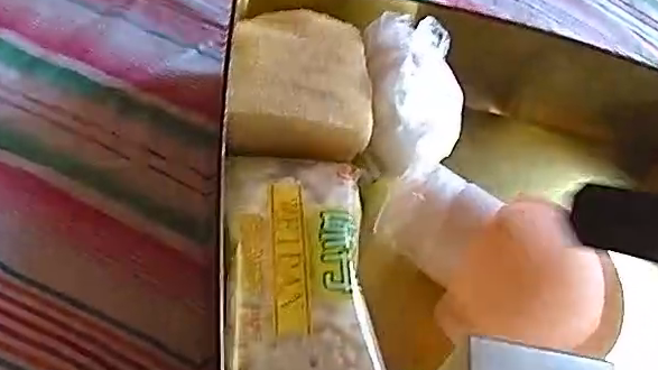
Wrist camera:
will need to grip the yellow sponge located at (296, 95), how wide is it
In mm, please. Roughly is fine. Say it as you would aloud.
Fifty-four millimetres.
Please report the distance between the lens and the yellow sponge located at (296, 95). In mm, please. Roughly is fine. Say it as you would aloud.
Two hundred forty-seven millimetres.
